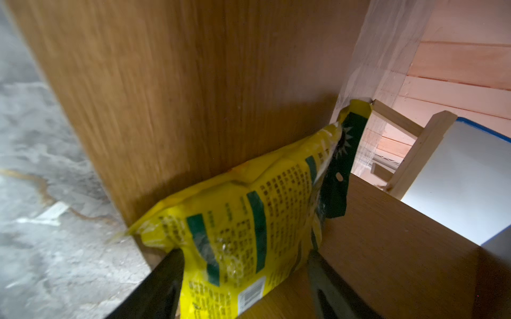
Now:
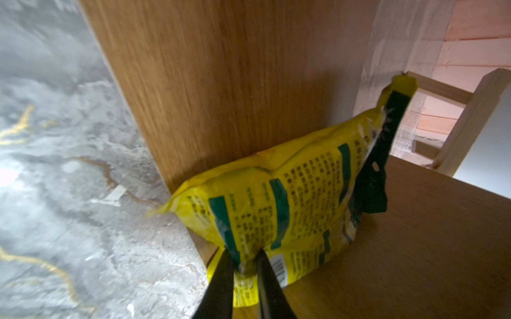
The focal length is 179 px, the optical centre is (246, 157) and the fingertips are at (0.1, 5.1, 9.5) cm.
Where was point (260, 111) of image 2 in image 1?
[234, 133]
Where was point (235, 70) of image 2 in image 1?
[210, 89]
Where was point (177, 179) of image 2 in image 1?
[133, 204]
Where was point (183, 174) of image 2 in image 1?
[140, 198]
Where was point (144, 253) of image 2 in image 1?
[88, 273]
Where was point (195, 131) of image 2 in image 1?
[158, 154]
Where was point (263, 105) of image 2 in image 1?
[238, 128]
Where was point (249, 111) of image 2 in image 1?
[222, 133]
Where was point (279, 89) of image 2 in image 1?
[257, 109]
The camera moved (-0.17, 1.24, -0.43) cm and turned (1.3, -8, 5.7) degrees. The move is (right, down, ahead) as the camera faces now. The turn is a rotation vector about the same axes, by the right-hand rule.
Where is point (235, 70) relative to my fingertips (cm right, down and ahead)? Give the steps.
Same point in image 1: (210, 89)
Lens distortion: small
Corrected for the turn = (210, 89) rotated by (-1.3, 8, -5.7) degrees = (229, 97)
Parallax in y = 97 - 70 = 27 px
Pixels from centre = 97 - 157 = -60 px
Depth = (focal length * move down - pixels from centre * move ahead) / parallax = (179 * 1.24 - (-60) * (-0.43)) / 27 = (221.96 - 25.8) / 27 = 196.16 / 27 = 7.3 cm
Right of the camera: about -0.5 cm
Down from the camera: about -3.3 cm
From the fingertips = (right, down, depth) - fingertips = (-0.5, -3.3, 7.3) - (0.1, 5.1, 9.5) = (-0.6, -8.4, -2.2) cm
Between the fingers? no
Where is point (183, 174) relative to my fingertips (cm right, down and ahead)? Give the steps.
Same point in image 1: (140, 198)
Lens distortion: small
Corrected for the turn = (140, 198) rotated by (-1.3, 8, -5.7) degrees = (175, 208)
Parallax in y = 208 - 174 = 34 px
Pixels from centre = 208 - 157 = 51 px
Depth = (focal length * move down - pixels from centre * move ahead) / parallax = (179 * 1.24 - 51 * (-0.43)) / 34 = (221.96 - (-21.93)) / 34 = 243.89 / 34 = 7.2 cm
Right of the camera = (x - centre x) * depth / focal length = (183 - 246) * 7.2 / 179 = -2.5 cm
Down from the camera = (y - centre y) * depth / focal length = (174 - 157) * 7.2 / 179 = 0.7 cm
From the fingertips = (right, down, depth) - fingertips = (-2.5, 0.7, 7.2) - (0.1, 5.1, 9.5) = (-2.6, -4.4, -2.3) cm
Between the fingers? no
